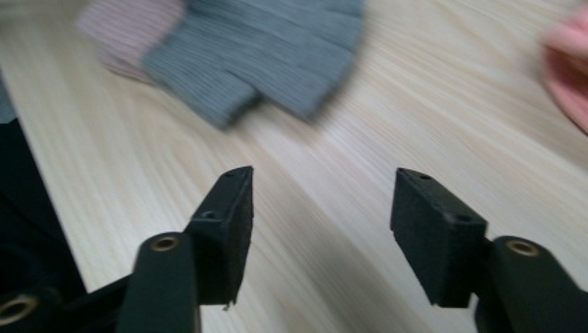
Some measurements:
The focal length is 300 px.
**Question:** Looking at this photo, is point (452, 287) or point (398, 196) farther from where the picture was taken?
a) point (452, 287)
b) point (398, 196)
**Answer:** b

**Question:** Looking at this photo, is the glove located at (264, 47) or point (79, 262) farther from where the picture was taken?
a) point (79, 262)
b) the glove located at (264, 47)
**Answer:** b

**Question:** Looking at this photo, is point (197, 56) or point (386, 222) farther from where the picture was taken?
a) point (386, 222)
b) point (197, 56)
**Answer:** b

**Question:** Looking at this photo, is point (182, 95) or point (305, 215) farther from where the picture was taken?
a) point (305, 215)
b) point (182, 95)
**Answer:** b

